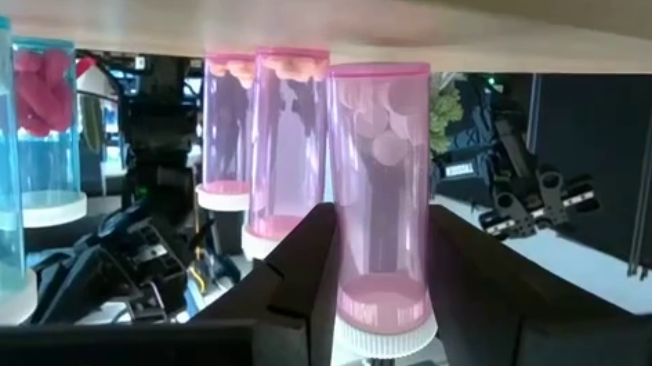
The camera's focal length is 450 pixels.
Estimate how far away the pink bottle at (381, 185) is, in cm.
9.5
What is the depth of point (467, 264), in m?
0.079
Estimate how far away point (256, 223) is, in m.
0.128
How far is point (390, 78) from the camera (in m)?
0.090
